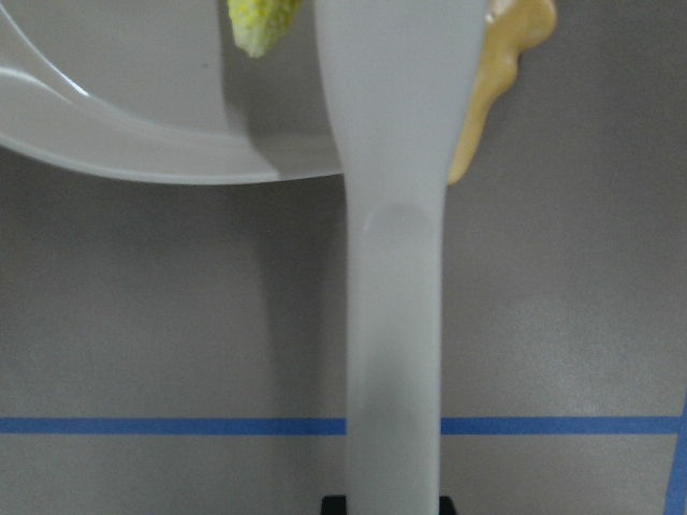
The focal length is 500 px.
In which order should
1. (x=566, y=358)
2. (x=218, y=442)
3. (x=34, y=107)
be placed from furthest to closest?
(x=218, y=442) > (x=566, y=358) > (x=34, y=107)

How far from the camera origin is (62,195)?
0.737ft

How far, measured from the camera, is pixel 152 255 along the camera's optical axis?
23.1 centimetres

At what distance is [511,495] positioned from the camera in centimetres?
25.7

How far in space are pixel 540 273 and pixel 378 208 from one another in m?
0.140

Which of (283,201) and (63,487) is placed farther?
(63,487)

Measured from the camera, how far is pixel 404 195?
106 mm

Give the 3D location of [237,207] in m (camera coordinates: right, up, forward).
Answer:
(-0.048, 0.022, 0.221)

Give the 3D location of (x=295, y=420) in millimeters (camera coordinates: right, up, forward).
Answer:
(-25, -83, 252)

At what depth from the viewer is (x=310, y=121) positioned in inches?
7.96

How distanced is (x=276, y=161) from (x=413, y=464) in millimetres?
130

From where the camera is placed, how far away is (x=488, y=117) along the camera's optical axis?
20.3cm

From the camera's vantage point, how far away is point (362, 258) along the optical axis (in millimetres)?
108

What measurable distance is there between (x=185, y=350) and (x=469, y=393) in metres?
0.141

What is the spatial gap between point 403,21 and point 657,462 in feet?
0.834

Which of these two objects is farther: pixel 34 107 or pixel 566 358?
pixel 566 358

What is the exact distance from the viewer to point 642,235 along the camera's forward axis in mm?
213

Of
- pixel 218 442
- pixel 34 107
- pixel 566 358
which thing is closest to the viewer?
pixel 34 107

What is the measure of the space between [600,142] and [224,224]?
16.3 centimetres

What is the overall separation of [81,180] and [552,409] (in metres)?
0.245

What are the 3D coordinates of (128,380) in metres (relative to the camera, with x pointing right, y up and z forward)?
(-0.110, -0.063, 0.251)

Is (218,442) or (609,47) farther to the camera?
(218,442)

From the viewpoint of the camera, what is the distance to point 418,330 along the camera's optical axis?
4.32 inches
